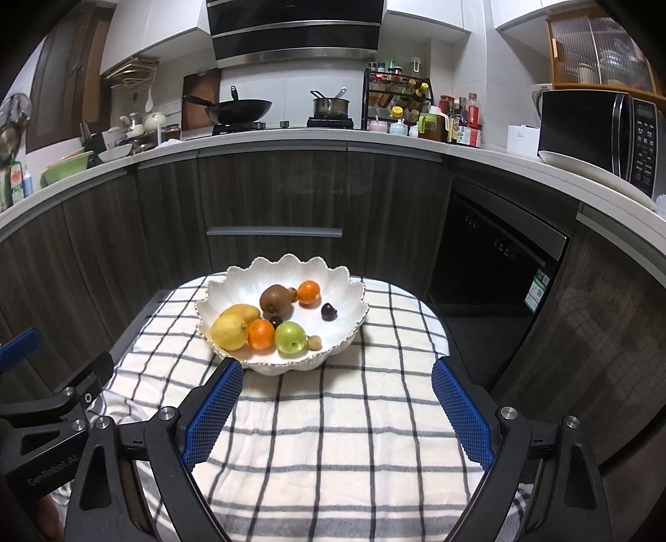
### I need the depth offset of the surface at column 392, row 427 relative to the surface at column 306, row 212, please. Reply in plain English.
-668 millimetres.

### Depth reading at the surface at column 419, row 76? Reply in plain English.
963 millimetres from the camera.

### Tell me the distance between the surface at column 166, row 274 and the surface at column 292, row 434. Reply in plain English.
It's about 1196 millimetres.

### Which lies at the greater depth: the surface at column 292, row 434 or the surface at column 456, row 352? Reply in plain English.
The more distant is the surface at column 456, row 352.

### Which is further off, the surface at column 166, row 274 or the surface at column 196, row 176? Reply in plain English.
Probably the surface at column 166, row 274.

